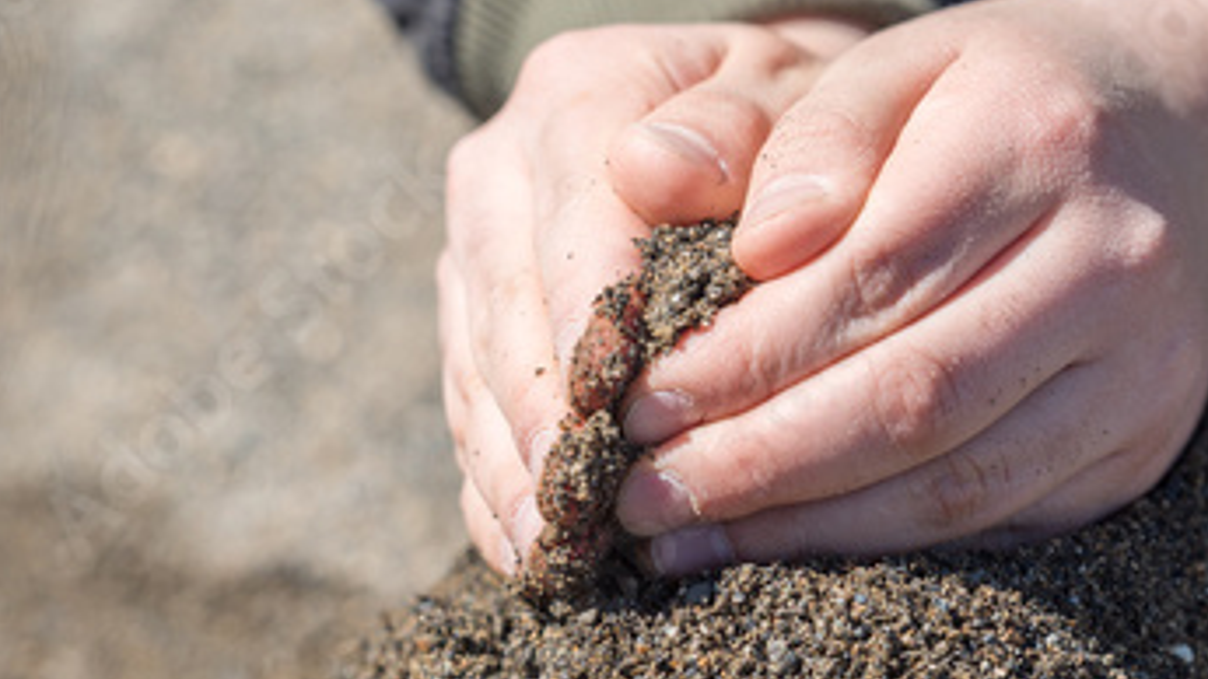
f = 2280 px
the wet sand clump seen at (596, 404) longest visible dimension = 0.06 m
